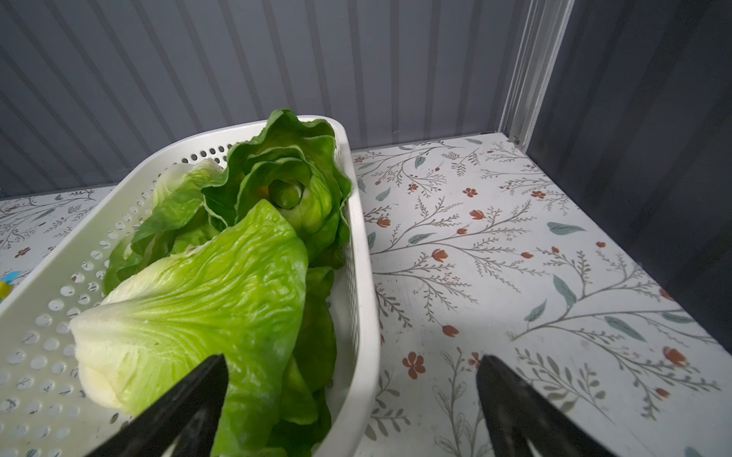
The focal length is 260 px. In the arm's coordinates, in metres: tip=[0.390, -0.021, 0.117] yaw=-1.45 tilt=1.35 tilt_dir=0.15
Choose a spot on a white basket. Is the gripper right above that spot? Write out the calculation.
White basket: at (52, 421)
Going straight down, the gripper lands at: (360, 391)
Error right in the image ≈ -0.211 m
Error up in the image ≈ 0.011 m (measured in the arm's xy plane; from this camera angle, the point appears below the landing spot)
Image right, in the arm's axes = (cos(yaw), sin(yaw)) = (cos(-1.45), sin(-1.45)) = (0.121, -0.993)
Image up, in the arm's axes = (-sin(yaw), cos(yaw)) = (0.993, 0.121)
Move = error right × image right + error up × image up = -0.211 × (0.121, -0.993) + 0.011 × (0.993, 0.121) = (-0.015, 0.211) m
Goal = tip + move = (0.390, -0.021) + (-0.015, 0.211) = (0.375, 0.190) m
Length of the move = √((-0.015)² + 0.211²) = 0.212 m
Lined up (within 0.02 m)? 0.212 ≥ 0.02, so no
